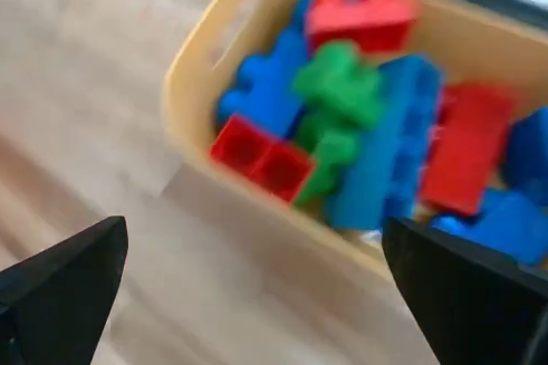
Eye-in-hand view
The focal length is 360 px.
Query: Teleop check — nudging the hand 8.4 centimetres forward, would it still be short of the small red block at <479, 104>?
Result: Yes
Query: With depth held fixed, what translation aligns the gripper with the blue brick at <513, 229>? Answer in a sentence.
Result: Relative to where the gripper currently aims, the blue brick at <513, 229> lies 18 centimetres right and 7 centimetres down.
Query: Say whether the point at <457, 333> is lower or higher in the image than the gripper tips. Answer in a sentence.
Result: In the image, the point at <457, 333> appears lower than the gripper tips.
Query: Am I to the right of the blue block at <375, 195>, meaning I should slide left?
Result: No
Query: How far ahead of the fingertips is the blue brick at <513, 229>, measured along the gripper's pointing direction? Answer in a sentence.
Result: Depth-wise, along the approach, the blue brick at <513, 229> lies in front of the fingers by 11 centimetres.
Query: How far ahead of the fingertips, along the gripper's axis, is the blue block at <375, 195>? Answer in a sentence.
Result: Along the tool axis, the blue block at <375, 195> sits beyond the tool tip by 12 centimetres.
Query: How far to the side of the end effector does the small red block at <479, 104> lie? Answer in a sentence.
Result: The lateral offset of the small red block at <479, 104> from the gripper fingertips is 17 centimetres right.
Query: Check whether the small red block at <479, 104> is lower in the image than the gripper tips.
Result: No.
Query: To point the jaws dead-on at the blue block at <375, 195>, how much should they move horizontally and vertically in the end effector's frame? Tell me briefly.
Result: Go 9 centimetres right and 4 centimetres down.
